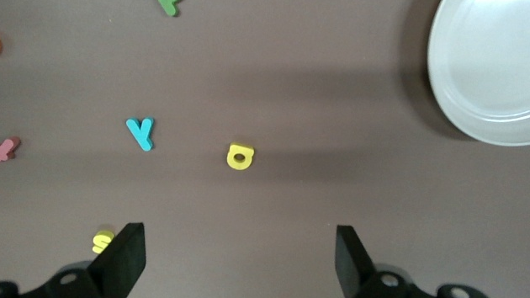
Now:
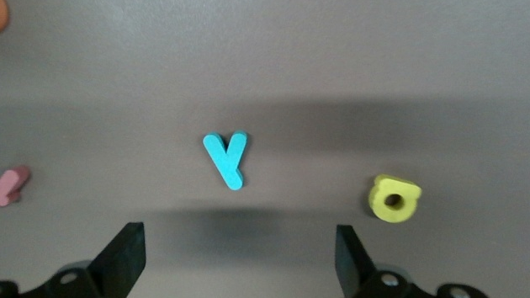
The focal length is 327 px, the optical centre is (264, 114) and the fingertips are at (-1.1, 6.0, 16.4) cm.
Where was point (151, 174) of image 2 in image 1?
[96, 142]
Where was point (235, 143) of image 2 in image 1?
[145, 124]
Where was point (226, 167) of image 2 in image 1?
[140, 138]
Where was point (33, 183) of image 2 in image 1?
[22, 147]
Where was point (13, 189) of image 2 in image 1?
[10, 151]
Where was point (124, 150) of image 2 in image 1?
[78, 127]
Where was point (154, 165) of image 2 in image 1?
[97, 136]
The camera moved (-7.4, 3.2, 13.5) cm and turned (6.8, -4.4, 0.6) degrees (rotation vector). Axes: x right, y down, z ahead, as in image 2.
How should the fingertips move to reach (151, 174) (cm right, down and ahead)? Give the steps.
Same point in image 1: (96, 142)
Lens distortion: small, but the shift is too small to rely on once the turn is undone
Depth ≈ 19.2 cm
Right of the camera = (x - centre x) * depth / focal length = (151 - 264) * 19.2 / 327 = -6.6 cm
Down from the camera = (y - centre y) * depth / focal length = (174 - 114) * 19.2 / 327 = 3.5 cm
Offset = (right, down, depth) - fingertips = (-6.6, 3.5, 19.2) - (-1.1, 6.0, 16.4) = (-5.5, -2.5, 2.8) cm
Would the fingertips close on that exact spot? no
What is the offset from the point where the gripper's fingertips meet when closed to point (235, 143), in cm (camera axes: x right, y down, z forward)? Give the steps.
Same point in image 1: (145, 124)
Lens distortion: small
Corrected for the turn = (145, 124) rotated by (-6.8, 4.4, -0.6) degrees = (172, 164)
Parallax in x = 172 - 235 = -63 px
Pixels from centre = 172 - 264 = -92 px
Depth = (focal length * move right - pixels from centre * move ahead) / parallax = (327 * (-7.4) - (-92) * 13.5) / (-63) = (-2419.8 - (-1242)) / (-63) = -1177.8 / (-63) = 18.7 cm
Right of the camera = (x - centre x) * depth / focal length = (235 - 264) * 18.7 / 327 = -1.7 cm
Down from the camera = (y - centre y) * depth / focal length = (143 - 114) * 18.7 / 327 = 1.7 cm
Offset = (right, down, depth) - fingertips = (-1.7, 1.7, 18.7) - (-1.1, 6.0, 16.4) = (-0.6, -4.3, 2.3) cm
Would the fingertips close on that exact spot? no
